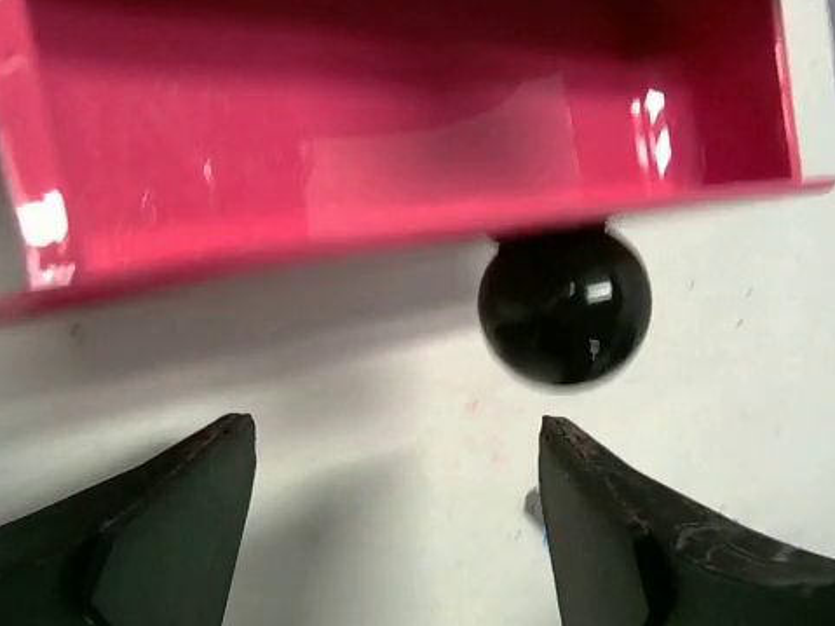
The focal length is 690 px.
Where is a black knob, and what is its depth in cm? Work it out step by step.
Location: (563, 302)
Edge pixels: (481, 318), (649, 297)
Size in pixels = sqrt((649 - 481)**2 + (318 - 297)**2) = 169 px
Actual size ~ 2.9 cm
Depth = focal length * actual size / size in pixels = 690 * 2.9 / 169 = 11.8 cm
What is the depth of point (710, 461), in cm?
33.9
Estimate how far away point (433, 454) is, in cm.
22.6
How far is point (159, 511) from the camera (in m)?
0.097
